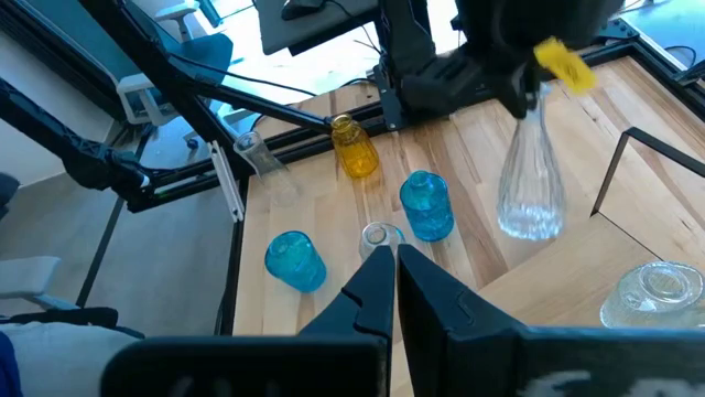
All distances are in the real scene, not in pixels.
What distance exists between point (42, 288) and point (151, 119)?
46.05 inches

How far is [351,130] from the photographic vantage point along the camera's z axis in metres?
0.576

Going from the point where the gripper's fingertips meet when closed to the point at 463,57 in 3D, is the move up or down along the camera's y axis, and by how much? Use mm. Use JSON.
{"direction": "up", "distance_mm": 118}

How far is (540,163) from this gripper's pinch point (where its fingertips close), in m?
0.284

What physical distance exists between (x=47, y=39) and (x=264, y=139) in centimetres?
250.1

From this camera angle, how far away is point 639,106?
539mm

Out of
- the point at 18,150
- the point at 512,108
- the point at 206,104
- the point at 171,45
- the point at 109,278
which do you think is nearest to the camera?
the point at 512,108

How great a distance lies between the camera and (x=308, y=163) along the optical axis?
69.7 cm

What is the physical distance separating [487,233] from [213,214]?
5.818 ft

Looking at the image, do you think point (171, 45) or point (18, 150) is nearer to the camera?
point (171, 45)

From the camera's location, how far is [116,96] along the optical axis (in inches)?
105.49

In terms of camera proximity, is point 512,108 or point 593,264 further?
point 593,264

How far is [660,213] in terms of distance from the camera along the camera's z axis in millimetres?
442

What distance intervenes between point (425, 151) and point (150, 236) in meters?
1.954

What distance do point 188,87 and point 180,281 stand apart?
1.474 m

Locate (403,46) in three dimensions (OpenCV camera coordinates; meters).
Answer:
(0.066, -0.228, 0.536)

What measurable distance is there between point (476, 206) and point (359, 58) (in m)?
1.881

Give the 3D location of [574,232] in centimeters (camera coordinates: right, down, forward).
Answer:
(25.3, 4.0, 41.8)

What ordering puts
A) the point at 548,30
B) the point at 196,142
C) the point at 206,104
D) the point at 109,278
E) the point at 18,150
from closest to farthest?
1. the point at 548,30
2. the point at 206,104
3. the point at 109,278
4. the point at 196,142
5. the point at 18,150

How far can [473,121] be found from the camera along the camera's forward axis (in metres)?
0.627

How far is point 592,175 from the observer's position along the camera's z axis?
498 millimetres

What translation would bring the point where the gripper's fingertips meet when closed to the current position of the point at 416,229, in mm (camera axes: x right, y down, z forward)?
(70, 26, 395)

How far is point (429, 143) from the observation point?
2.063 ft

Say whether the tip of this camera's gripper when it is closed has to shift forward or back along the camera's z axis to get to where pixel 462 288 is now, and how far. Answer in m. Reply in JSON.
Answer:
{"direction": "back", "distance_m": 0.034}

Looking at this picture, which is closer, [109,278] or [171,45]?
[109,278]

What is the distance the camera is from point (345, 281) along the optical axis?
0.523 m

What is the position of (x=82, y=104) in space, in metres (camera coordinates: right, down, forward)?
(-2.106, -0.713, 2.676)
